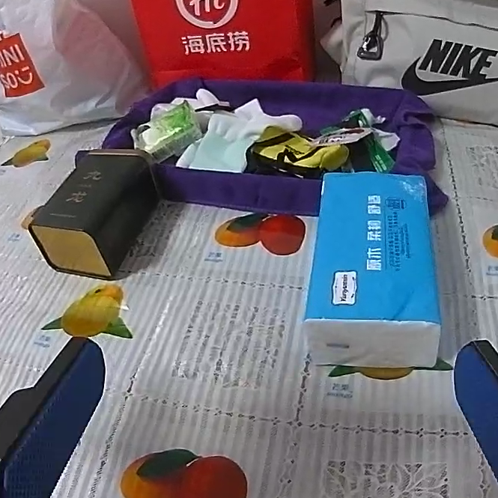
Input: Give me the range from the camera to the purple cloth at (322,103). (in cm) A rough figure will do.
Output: ~58 centimetres
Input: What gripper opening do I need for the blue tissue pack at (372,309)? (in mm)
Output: ~85 millimetres
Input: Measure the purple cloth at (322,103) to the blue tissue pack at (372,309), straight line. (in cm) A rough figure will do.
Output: ~36 centimetres
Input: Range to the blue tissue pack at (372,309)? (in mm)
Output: ~282 millimetres
